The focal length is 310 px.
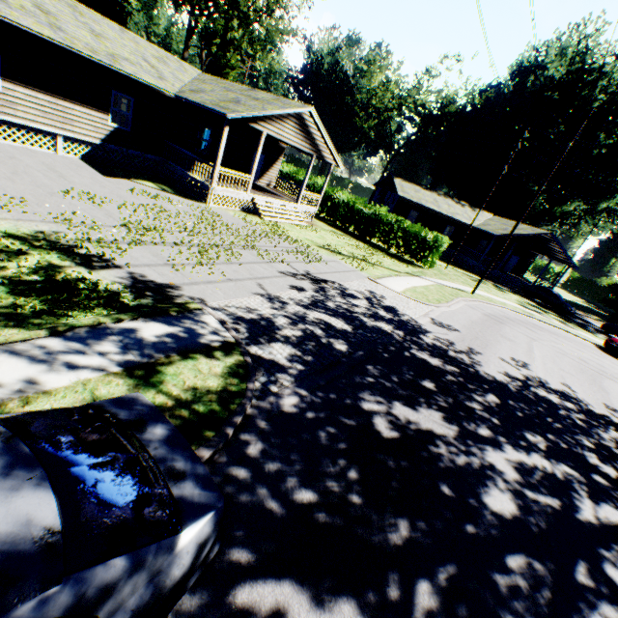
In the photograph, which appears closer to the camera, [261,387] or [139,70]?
[261,387]

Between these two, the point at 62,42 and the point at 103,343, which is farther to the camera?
the point at 62,42

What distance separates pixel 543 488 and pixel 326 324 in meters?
5.93

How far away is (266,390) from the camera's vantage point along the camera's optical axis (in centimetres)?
574

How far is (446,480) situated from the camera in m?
5.41

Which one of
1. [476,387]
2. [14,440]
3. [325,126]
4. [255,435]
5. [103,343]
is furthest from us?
[325,126]

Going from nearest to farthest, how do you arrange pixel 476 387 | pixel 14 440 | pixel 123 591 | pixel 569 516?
pixel 123 591 < pixel 14 440 < pixel 569 516 < pixel 476 387

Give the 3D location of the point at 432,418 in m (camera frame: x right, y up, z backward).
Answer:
(2.75, -2.45, -6.90)

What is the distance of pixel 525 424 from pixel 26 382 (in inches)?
419

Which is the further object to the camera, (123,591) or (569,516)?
(569,516)

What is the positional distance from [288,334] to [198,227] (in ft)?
25.3

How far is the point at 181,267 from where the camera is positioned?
8.98 metres

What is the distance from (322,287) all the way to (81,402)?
8824 millimetres

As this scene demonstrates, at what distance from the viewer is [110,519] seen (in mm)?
2039

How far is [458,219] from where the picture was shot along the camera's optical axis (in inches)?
1405

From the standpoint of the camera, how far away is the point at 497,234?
3231 centimetres

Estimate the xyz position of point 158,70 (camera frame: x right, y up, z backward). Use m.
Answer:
(-8.27, 13.16, -17.02)

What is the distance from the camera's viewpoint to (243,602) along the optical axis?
9.98ft

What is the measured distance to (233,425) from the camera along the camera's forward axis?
4.69 metres

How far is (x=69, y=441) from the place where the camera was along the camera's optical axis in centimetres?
234

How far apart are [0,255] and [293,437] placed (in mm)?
7085

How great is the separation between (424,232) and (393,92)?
31911 millimetres

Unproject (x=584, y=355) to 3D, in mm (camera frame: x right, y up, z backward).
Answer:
(16157, -2745, -18109)
